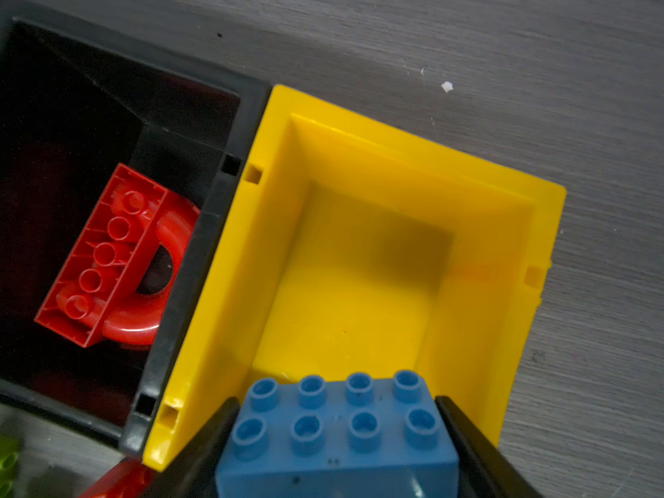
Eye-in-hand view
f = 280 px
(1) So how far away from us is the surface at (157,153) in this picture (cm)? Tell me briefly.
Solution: The depth is 19.1 centimeters.
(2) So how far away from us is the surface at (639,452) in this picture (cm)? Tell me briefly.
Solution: The depth is 16.5 centimeters.
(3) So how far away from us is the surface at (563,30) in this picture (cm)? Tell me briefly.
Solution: The depth is 19.1 centimeters.
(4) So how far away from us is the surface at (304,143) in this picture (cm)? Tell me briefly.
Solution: The depth is 13.0 centimeters.
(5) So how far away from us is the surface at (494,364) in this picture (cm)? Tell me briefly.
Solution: The depth is 10.0 centimeters.
